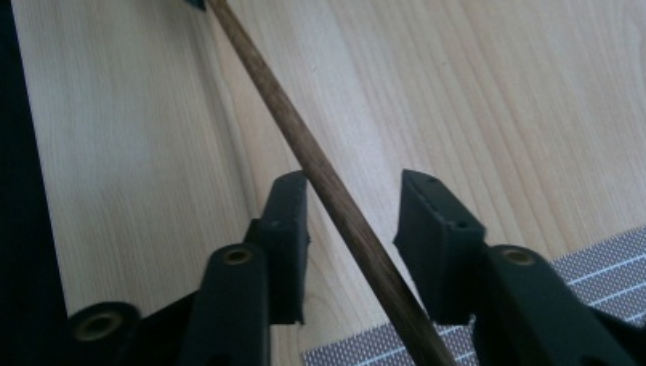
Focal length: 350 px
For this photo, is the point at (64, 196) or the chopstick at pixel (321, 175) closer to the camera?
The chopstick at pixel (321, 175)

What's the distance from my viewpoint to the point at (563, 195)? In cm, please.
Roughly 18.2 cm

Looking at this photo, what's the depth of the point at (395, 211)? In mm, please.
Roughly 170 mm

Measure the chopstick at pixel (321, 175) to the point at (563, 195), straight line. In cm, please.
Roughly 15.5 cm

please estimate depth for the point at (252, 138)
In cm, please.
Roughly 16.9 cm

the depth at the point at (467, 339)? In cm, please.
Roughly 16.2 cm

